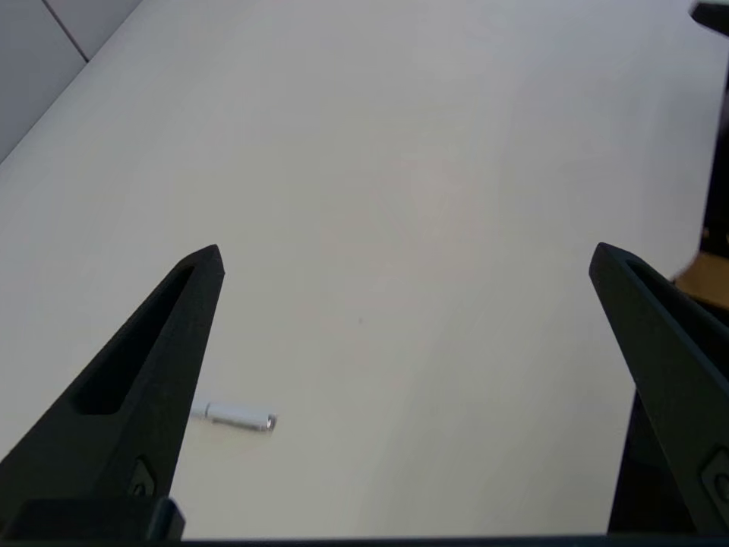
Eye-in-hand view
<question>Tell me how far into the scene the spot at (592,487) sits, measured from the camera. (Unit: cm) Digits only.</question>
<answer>30.9</answer>
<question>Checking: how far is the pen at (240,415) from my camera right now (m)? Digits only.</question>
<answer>0.347</answer>
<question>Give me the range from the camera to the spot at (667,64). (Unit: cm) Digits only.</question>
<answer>45.4</answer>
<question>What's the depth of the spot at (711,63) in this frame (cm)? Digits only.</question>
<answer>45.0</answer>
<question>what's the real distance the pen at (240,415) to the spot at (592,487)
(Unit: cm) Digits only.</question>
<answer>24.1</answer>
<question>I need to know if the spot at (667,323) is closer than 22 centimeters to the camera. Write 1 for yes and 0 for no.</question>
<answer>1</answer>
